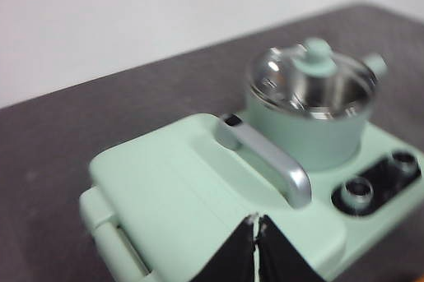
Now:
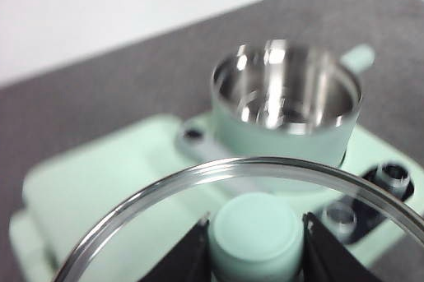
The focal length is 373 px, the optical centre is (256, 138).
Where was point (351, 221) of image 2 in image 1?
[368, 192]
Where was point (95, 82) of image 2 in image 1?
[137, 90]
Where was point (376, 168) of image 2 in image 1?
[387, 157]
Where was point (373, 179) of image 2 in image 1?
[385, 166]
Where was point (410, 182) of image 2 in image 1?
[417, 166]
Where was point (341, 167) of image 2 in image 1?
[356, 154]
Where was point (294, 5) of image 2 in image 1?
[312, 27]
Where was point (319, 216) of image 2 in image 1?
[339, 191]
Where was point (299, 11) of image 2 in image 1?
[316, 31]
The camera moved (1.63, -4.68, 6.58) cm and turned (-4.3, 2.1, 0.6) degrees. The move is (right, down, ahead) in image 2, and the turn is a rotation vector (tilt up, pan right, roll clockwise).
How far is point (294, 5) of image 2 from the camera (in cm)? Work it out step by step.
In image 1: (312, 27)
Lens distortion: small
Corrected for the turn = (312, 27) rotated by (4.3, -2.1, -0.6) degrees = (298, -4)
Parallax in y = -4 - 5 = -9 px, too small to triangulate
Depth by eye ≈ 84.0 cm
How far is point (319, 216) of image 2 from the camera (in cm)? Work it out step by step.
In image 1: (339, 191)
Lens distortion: small
Corrected for the turn = (339, 191) rotated by (4.3, -2.1, -0.6) degrees = (325, 162)
Parallax in y = 162 - 216 = -54 px
Pixels from centre = 162 - 138 = 24 px
Depth = (focal length · move down - pixels from centre · move ahead) / parallax = (373 · (-4.68) - 24 · 6.58) / (-54) = (-1745.64 - 157.92) / (-54) = -1903.56 / (-54) = 35.3 cm
